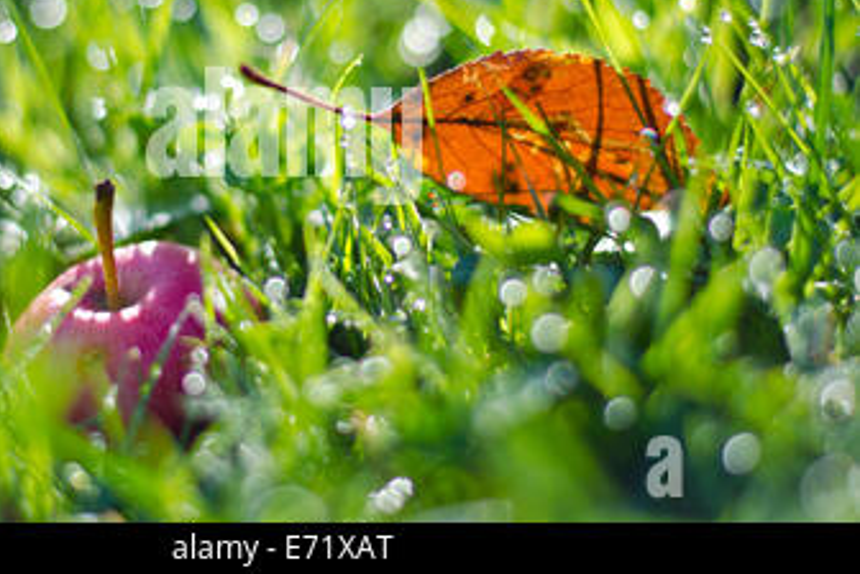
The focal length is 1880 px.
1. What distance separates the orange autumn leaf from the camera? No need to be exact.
36 centimetres
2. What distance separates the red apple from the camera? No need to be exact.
33 centimetres
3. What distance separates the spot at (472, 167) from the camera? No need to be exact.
36 centimetres
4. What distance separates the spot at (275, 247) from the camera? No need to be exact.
37 centimetres
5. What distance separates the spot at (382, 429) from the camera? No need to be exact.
31 centimetres
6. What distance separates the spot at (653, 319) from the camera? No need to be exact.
33 centimetres
